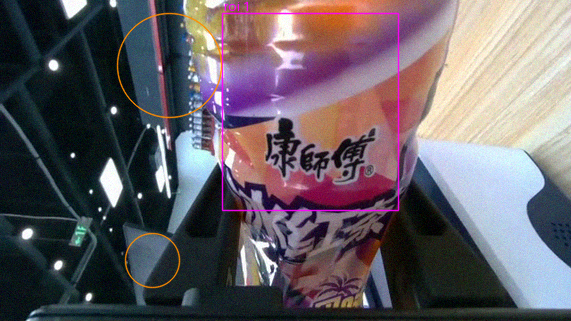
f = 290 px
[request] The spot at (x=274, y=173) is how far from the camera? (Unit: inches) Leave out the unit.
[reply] 2.7
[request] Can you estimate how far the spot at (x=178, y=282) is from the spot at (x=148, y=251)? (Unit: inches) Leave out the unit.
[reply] 28.7
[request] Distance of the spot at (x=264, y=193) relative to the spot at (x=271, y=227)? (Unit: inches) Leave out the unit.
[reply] 0.5
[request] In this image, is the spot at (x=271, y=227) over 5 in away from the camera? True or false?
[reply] False.
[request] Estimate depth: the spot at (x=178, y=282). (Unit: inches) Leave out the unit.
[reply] 2.7
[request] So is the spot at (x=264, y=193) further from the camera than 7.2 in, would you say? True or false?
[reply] False.
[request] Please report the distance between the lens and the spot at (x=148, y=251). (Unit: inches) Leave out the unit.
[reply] 27.7
